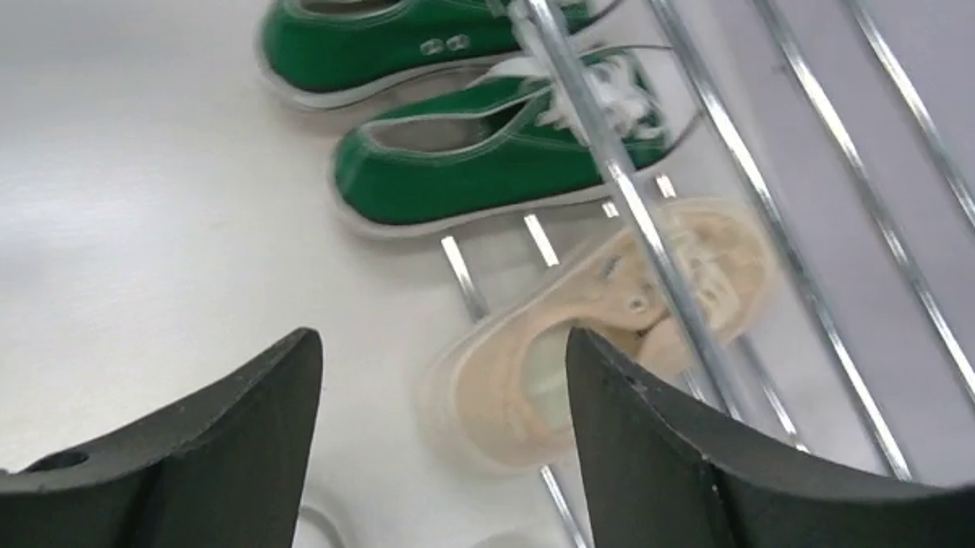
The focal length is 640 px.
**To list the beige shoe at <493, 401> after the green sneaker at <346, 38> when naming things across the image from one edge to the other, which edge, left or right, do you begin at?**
left

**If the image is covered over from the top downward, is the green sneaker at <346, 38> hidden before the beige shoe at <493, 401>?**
yes

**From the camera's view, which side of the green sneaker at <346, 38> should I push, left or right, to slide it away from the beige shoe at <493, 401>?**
right

